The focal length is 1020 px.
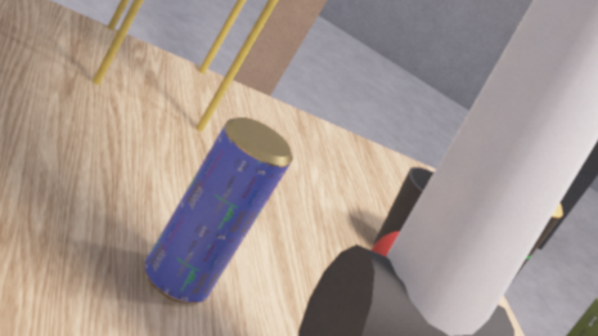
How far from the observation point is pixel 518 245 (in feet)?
1.958

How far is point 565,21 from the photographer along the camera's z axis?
0.563m

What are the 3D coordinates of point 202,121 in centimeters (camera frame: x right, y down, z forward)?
(-9.2, -4.4, 97.8)

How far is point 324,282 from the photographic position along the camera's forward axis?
661 millimetres

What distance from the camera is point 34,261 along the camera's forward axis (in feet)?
2.253

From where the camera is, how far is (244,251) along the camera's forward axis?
0.840 metres

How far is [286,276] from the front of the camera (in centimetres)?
84.2

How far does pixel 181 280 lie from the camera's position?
2.362 feet

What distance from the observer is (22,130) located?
0.816m

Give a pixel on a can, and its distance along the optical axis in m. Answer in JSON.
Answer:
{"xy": [217, 210], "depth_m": 0.696}
